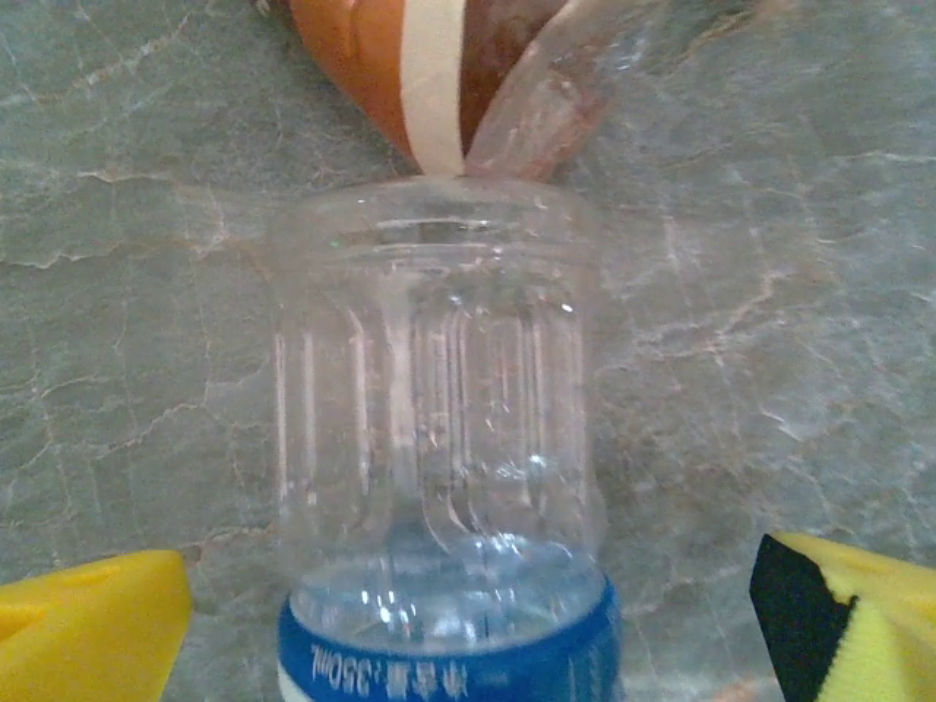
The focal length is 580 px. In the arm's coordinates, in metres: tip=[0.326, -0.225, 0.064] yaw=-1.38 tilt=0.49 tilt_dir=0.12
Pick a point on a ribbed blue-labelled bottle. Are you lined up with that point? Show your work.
Ribbed blue-labelled bottle: at (438, 439)
Going straight down, the gripper lands at: (468, 565)
Offset right in the picture ≈ -0.006 m
Offset up in the picture ≈ 0.015 m
Picture right, in the arm's axes = (cos(yaw), sin(yaw)) = (cos(-1.38), sin(-1.38)) = (0.190, -0.982)
Picture up, in the arm's axes = (-sin(yaw), cos(yaw)) = (0.982, 0.190)
Move = offset right · picture right + offset up · picture up = -0.006 · (0.190, -0.982) + 0.015 · (0.982, 0.190) = (0.014, 0.009) m
Goal = tip + move = (0.326, -0.225) + (0.014, 0.009) = (0.340, -0.216) m
Length of the move = √(0.014² + 0.009²) = 0.017 m
Lined up (within 0.02 m)? 0.017 < 0.02, so yes
